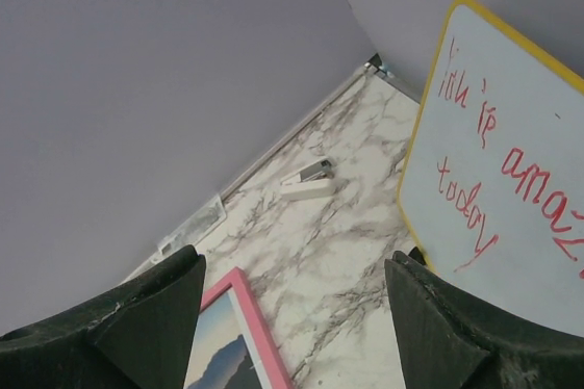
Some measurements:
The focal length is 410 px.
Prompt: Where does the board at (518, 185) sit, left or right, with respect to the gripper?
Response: right

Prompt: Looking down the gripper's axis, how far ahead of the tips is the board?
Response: ~14.2 centimeters

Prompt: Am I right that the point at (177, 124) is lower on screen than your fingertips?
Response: no

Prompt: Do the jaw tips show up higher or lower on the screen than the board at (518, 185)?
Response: lower

